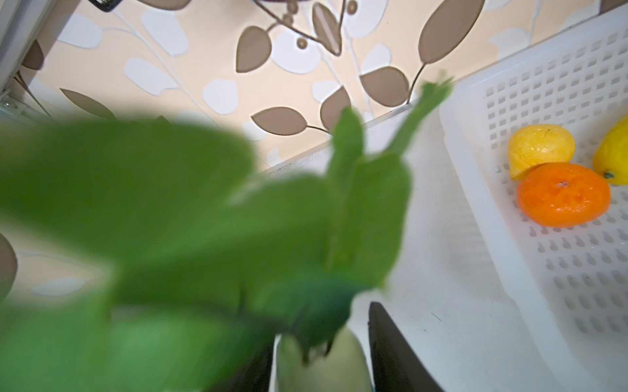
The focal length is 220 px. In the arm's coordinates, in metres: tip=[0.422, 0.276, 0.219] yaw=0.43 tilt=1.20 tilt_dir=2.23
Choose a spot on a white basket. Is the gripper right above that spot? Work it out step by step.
White basket: pixel (561, 83)
Going straight down, the gripper lands at: (418, 349)
Offset right in the picture ≈ 0.212 m
Offset up in the picture ≈ 0.199 m
Picture right, in the arm's axes = (cos(yaw), sin(yaw)) = (cos(0.43), sin(0.43)) = (0.909, 0.417)
Picture up, in the arm's axes = (-sin(yaw), cos(yaw)) = (-0.417, 0.909)
Move = offset right · picture right + offset up · picture up = 0.212 · (0.909, 0.417) + 0.199 · (-0.417, 0.909) = (0.110, 0.269) m
Target = tip + move = (0.422, 0.276) + (0.110, 0.269) = (0.532, 0.545) m
Length of the move = √(0.110² + 0.269²) = 0.291 m
Lined up (within 0.02 m)? 0.291 ≥ 0.02, so no
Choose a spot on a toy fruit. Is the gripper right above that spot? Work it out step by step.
Toy fruit: pixel (563, 195)
Going straight down, the gripper lands at: (418, 349)
Offset right in the picture ≈ 0.163 m
Offset up in the picture ≈ 0.096 m
Picture right, in the arm's axes = (cos(yaw), sin(yaw)) = (cos(0.43), sin(0.43)) = (0.909, 0.417)
Picture up, in the arm's axes = (-sin(yaw), cos(yaw)) = (-0.417, 0.909)
Move = offset right · picture right + offset up · picture up = 0.163 · (0.909, 0.417) + 0.096 · (-0.417, 0.909) = (0.108, 0.155) m
Target = tip + move = (0.422, 0.276) + (0.108, 0.155) = (0.530, 0.431) m
Length of the move = √(0.108² + 0.155²) = 0.189 m
Lined up (within 0.02 m)? 0.189 ≥ 0.02, so no
